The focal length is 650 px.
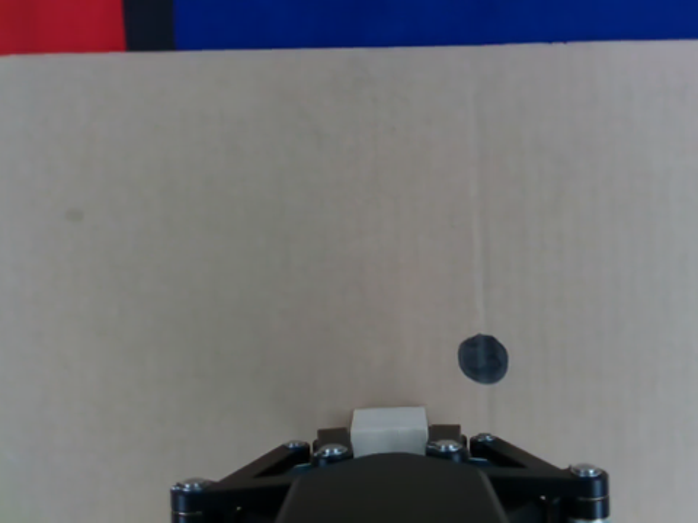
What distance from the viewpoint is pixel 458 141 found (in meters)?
0.28

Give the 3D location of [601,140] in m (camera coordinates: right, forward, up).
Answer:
(0.109, 0.278, 0.052)

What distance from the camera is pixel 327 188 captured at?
0.28 meters

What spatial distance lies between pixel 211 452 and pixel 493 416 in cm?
12.2

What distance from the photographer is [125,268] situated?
0.28m

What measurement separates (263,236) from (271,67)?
0.07m

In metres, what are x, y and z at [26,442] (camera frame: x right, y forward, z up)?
(-0.133, 0.282, -0.075)

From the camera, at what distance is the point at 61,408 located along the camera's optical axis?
0.925 ft

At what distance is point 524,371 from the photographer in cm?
28.1

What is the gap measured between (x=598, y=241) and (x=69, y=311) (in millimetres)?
225

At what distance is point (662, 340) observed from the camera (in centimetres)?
28.0

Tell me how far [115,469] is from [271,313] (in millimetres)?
92

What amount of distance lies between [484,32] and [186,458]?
221 mm

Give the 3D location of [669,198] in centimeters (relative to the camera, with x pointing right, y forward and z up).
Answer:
(13.9, 27.8, 2.8)

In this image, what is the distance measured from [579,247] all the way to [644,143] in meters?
0.05

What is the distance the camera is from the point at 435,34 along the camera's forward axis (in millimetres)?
281

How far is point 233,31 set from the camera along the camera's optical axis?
11.12 inches

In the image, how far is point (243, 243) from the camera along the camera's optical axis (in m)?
0.28
